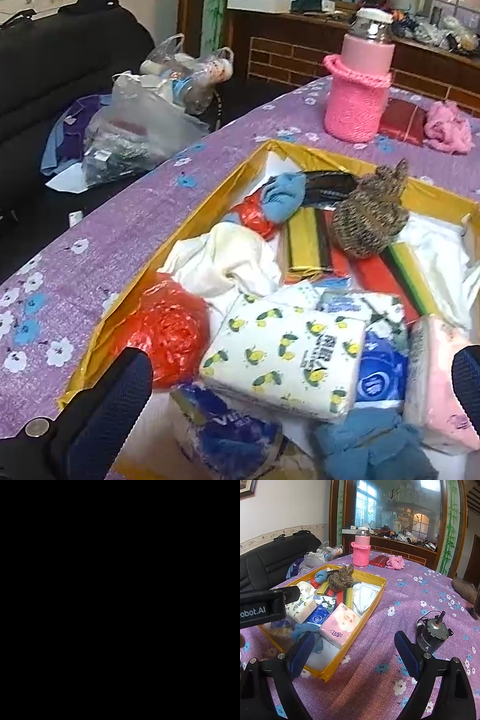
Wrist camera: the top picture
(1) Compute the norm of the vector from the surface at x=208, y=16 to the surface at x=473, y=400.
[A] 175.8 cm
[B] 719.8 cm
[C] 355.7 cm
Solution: A
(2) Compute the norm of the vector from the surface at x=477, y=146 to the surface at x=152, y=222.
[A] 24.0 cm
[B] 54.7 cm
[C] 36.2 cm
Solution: B
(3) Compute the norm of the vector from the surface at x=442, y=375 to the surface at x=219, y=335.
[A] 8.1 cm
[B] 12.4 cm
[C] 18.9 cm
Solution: B
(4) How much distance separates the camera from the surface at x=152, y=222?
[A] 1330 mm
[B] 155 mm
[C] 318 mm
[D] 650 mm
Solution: C
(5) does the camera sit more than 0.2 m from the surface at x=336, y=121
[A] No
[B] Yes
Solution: B
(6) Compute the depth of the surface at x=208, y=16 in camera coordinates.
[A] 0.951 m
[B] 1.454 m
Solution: B
